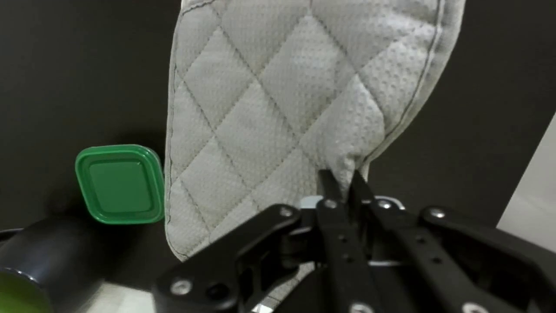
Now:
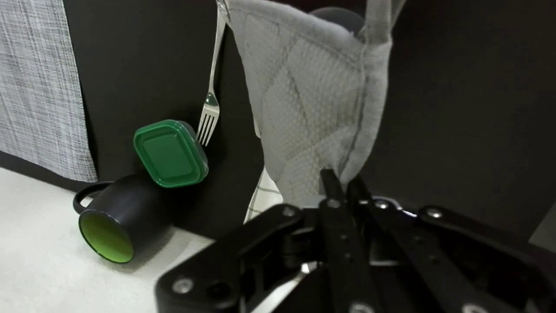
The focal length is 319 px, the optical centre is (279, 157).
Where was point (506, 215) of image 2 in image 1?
hidden
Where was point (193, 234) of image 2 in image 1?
[128, 288]
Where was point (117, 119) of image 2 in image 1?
[31, 149]
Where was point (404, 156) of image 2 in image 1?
[371, 180]
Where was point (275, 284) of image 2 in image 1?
on the gripper
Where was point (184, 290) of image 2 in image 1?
on the gripper
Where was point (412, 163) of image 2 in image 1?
[378, 187]
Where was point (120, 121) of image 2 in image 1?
[35, 151]
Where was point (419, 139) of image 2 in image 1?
[385, 162]
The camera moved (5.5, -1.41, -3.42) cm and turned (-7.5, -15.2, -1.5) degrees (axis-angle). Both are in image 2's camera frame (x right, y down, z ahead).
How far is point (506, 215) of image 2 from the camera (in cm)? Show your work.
Same point in image 1: hidden, so can't triangulate
Depth by eye ≈ 34.9 cm
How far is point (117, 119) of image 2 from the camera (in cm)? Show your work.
Same point in image 1: (31, 149)
Lens distortion: small
Corrected for the turn = (31, 149) rotated by (7.5, 15.2, 1.5) degrees = (145, 106)
Disparity in x = 145 - 117 = 28 px
Pixels from centre = 145 - 279 = -134 px
Depth = (focal length * move right - pixels from centre * move ahead) / disparity = (319 * 5.5 - (-134) * (-3.42)) / 28 = (1754.5 - 458.28) / 28 = 1296.22 / 28 = 46.3 cm
